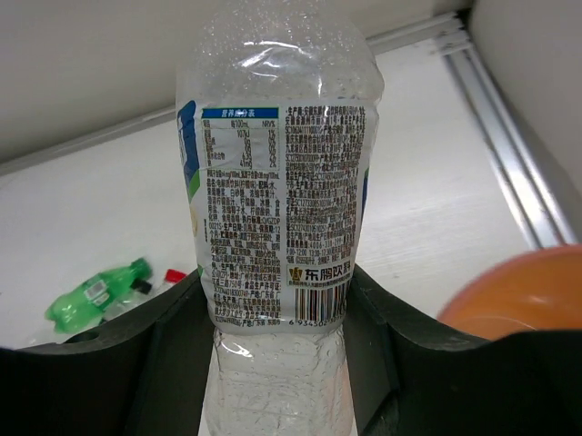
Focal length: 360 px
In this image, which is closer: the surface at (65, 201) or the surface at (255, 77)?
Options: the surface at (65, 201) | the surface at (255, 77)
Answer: the surface at (255, 77)
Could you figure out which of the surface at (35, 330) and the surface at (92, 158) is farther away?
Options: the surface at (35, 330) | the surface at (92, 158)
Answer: the surface at (92, 158)
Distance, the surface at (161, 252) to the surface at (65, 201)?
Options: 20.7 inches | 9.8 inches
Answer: 9.8 inches
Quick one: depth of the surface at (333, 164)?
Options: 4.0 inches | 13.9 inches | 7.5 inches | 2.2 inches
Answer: 4.0 inches
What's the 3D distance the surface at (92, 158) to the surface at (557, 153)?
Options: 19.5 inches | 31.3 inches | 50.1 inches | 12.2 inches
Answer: 31.3 inches
